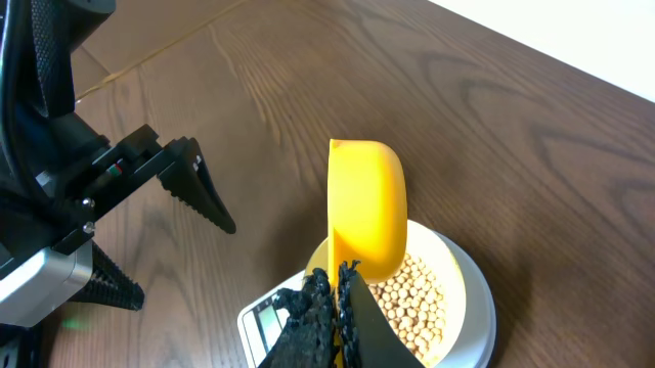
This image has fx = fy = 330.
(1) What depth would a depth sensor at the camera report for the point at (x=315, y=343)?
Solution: 6.3 cm
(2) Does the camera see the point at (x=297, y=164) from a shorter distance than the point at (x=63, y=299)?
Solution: nope
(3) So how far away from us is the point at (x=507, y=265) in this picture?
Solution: 29.7 cm
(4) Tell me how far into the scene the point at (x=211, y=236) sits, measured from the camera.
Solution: 42.1 cm
